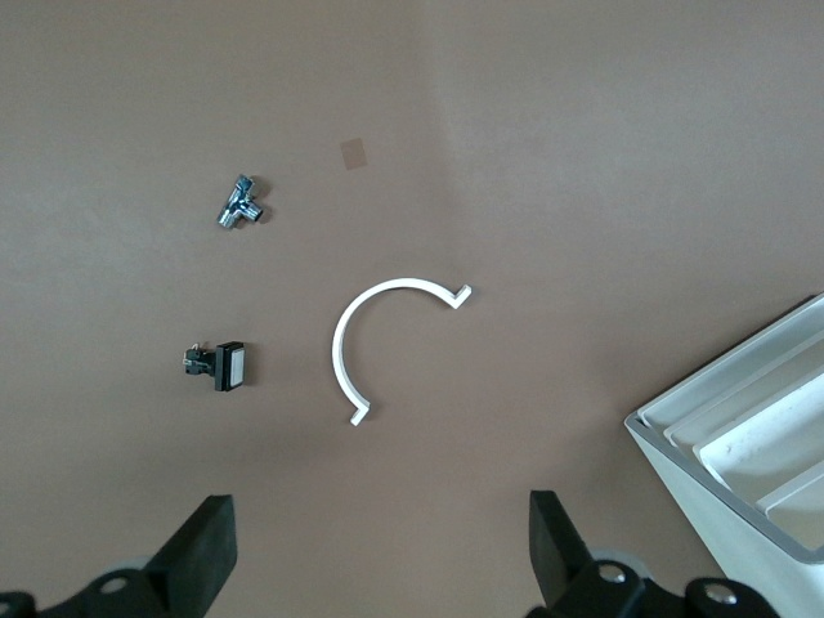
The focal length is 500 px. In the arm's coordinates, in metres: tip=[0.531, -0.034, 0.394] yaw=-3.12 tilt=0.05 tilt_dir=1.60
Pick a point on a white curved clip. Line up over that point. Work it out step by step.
White curved clip: pixel (416, 283)
Going straight down, the gripper lands at: (407, 320)
Offset right in the image: about 0.011 m
Offset up in the image: about 0.041 m
Image right, in the arm's axes = (cos(yaw), sin(yaw)) = (cos(-3.12), sin(-3.12)) = (-1.000, -0.022)
Image up, in the arm's axes = (-sin(yaw), cos(yaw)) = (0.022, -1.000)
Move = offset right * image right + offset up * image up = 0.011 * (-1.000, -0.022) + 0.041 * (0.022, -1.000) = (-0.010, -0.041) m
Target = tip + move = (0.531, -0.034) + (-0.010, -0.041) = (0.521, -0.075) m
Distance to move = sqrt((-0.010)^2 + (-0.041)^2) = 0.042 m
Lined up already (within 0.02 m)? 0.042 >= 0.02, so no
